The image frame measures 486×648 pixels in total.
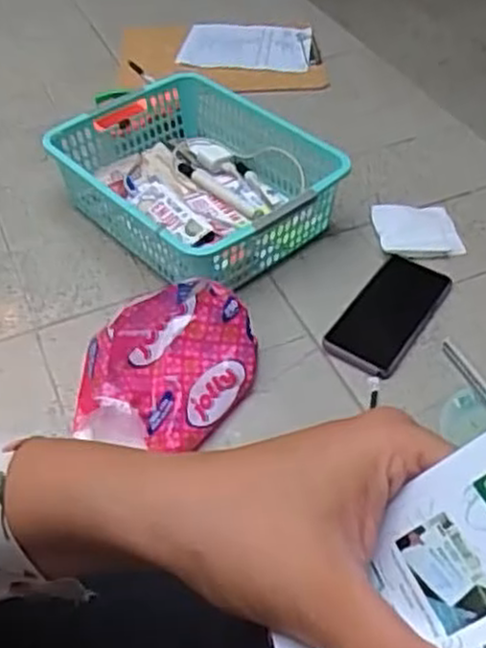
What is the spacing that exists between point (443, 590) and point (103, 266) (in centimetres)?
69.3

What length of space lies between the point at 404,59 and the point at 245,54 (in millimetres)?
491

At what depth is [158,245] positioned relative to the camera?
81.4 centimetres

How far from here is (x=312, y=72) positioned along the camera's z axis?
1120 mm

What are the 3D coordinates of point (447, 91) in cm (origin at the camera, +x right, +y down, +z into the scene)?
(41.8, -47.6, 151.5)

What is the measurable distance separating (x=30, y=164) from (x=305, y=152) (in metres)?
0.358

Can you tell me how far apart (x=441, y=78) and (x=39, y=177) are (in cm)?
94.0

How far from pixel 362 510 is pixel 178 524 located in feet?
0.167

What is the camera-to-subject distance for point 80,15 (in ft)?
3.939

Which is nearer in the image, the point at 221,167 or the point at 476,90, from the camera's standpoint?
the point at 221,167

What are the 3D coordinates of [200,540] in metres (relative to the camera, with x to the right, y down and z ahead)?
(-0.012, 0.059, 0.210)

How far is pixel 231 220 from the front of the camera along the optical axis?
2.954ft

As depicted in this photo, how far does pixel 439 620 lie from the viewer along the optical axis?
0.205 metres

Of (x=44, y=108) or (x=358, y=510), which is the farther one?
(x=44, y=108)

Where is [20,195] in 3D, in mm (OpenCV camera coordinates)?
(-277, -161, 924)

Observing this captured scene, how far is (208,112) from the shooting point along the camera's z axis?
94.9 centimetres

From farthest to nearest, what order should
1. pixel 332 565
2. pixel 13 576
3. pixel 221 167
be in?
pixel 221 167, pixel 13 576, pixel 332 565

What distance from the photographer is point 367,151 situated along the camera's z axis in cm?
101.0

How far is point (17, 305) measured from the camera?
31.79 inches

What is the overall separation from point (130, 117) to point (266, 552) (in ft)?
2.641

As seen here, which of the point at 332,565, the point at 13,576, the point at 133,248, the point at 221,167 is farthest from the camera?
the point at 221,167

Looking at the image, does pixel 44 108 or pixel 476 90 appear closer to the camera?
pixel 44 108

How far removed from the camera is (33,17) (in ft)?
3.873
